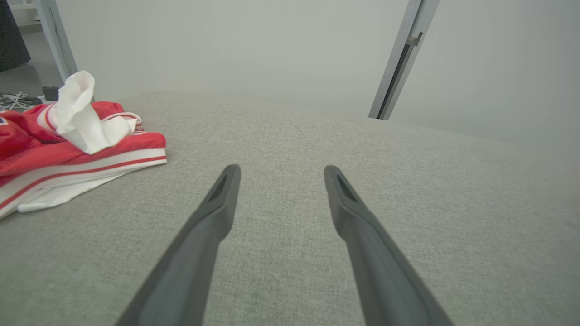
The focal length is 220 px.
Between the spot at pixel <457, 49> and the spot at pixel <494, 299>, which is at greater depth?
spot at pixel <457, 49>
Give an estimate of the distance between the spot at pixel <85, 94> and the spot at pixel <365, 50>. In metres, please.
0.615
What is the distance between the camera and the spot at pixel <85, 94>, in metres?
0.217
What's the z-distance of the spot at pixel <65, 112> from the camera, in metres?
0.191
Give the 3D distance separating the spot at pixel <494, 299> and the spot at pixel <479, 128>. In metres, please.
0.740
